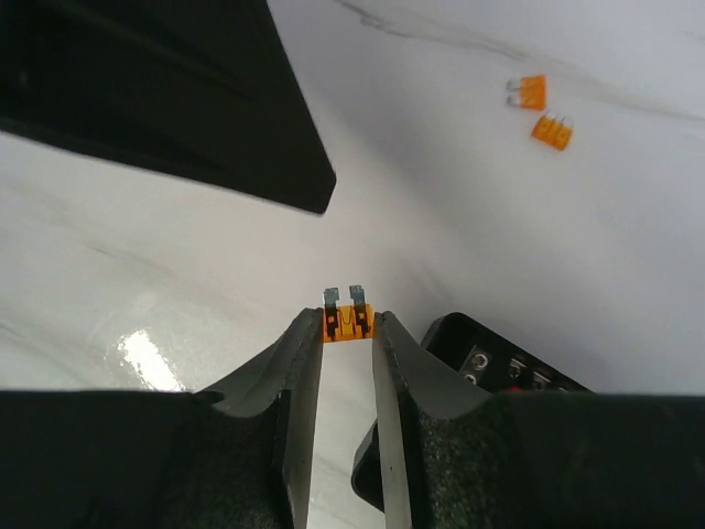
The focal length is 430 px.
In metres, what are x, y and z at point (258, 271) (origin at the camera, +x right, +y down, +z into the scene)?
(-0.050, 0.002, 0.222)

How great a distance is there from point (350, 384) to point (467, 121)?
5.90 inches

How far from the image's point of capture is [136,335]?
0.218 m

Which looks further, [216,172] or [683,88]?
[683,88]

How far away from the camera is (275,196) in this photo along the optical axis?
0.112 metres

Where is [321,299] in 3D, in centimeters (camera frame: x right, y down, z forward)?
(-1.7, 1.6, 21.8)

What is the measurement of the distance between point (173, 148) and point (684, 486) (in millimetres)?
101

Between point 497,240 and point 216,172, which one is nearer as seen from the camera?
point 216,172

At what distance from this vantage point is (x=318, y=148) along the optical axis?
0.113m

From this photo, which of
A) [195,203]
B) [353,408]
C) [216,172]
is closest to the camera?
[216,172]

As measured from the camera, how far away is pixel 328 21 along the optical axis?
244 millimetres

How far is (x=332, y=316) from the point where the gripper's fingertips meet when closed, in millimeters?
3

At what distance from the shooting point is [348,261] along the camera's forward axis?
22.1cm

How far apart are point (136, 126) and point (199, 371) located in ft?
0.496

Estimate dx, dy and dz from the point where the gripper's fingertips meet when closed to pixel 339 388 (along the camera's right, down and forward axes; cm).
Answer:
(-0.2, 4.1, 6.2)

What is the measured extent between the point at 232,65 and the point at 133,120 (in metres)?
0.025

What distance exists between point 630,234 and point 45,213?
30.8 cm

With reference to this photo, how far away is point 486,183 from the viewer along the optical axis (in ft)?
0.739

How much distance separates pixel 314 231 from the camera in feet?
0.735

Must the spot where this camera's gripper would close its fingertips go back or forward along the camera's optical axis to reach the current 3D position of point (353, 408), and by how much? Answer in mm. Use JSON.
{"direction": "forward", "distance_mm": 60}

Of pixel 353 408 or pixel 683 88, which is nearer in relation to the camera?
pixel 353 408

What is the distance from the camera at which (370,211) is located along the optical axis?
0.738 feet

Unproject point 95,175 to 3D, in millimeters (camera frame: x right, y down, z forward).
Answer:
(-142, -50, 234)

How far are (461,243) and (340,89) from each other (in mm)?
106

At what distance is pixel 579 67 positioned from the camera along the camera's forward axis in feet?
0.768

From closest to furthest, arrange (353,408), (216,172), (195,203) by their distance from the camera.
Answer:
(216,172), (353,408), (195,203)

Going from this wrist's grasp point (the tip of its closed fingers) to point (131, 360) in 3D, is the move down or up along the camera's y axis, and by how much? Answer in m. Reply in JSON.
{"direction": "down", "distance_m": 0.029}
